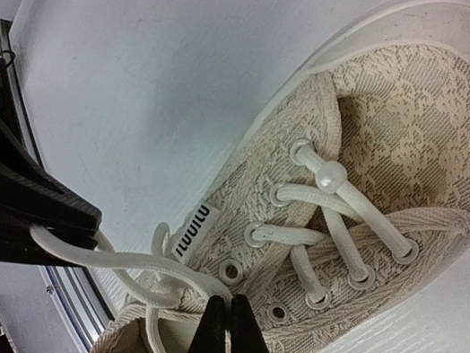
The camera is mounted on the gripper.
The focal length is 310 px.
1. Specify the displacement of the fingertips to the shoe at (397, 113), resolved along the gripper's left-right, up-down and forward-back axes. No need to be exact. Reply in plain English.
You'd move 6 cm to the right, 6 cm up and 3 cm forward.
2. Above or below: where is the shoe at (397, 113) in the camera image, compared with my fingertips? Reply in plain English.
In the camera image, the shoe at (397, 113) is above the fingertips.
